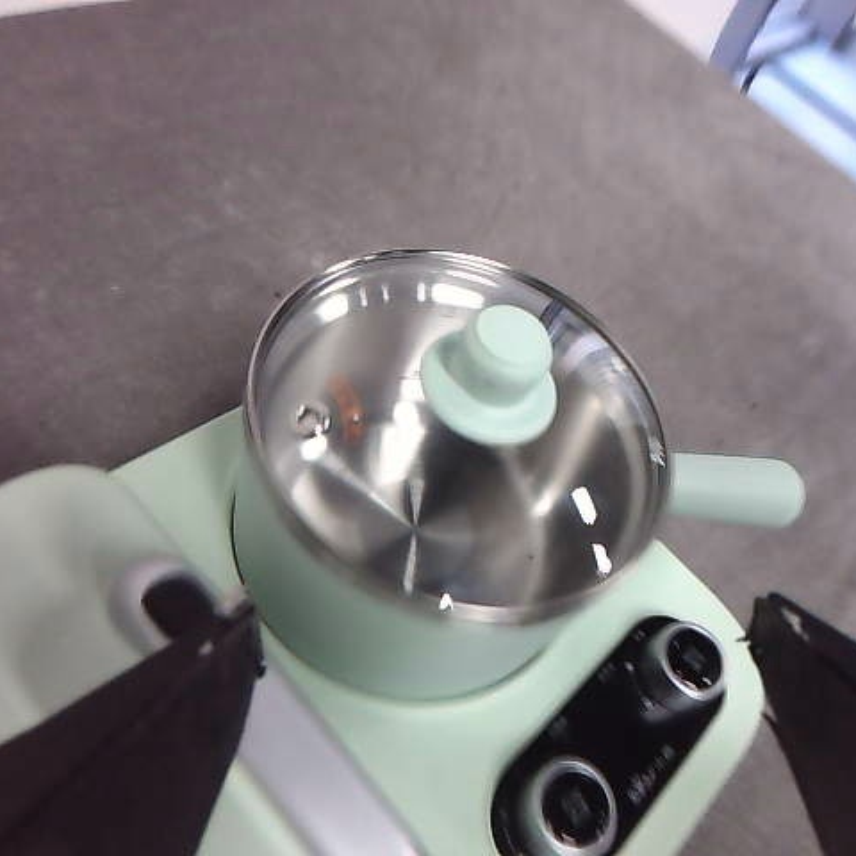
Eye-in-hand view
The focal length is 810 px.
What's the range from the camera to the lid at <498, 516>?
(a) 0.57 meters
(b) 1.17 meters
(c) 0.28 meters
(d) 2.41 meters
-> c
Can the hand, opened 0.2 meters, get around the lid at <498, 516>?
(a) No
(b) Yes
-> b
